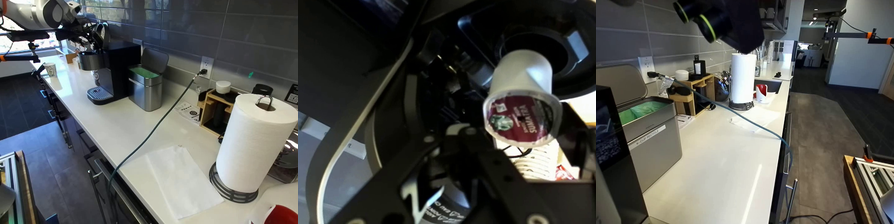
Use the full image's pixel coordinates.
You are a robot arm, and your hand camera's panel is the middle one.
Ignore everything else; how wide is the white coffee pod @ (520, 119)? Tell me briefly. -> Just about 4.3 centimetres.
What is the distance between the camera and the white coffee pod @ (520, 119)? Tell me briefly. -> It's 16.2 centimetres away.
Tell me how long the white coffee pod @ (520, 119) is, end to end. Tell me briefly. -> That's around 6.0 centimetres.
